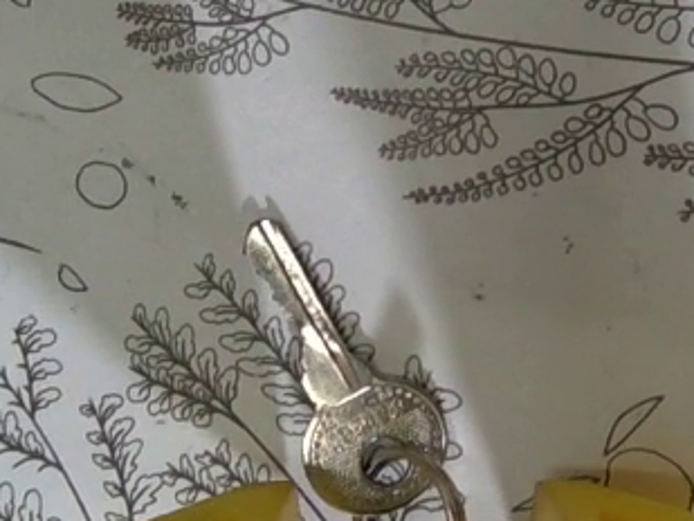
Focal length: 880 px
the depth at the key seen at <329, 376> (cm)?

9.8 centimeters

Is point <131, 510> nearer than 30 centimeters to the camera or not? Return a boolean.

True

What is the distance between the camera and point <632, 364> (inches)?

3.6 inches

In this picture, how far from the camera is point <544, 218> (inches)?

3.6 inches

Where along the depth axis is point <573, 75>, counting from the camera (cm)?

8.9 centimeters

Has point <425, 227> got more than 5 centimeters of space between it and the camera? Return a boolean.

True

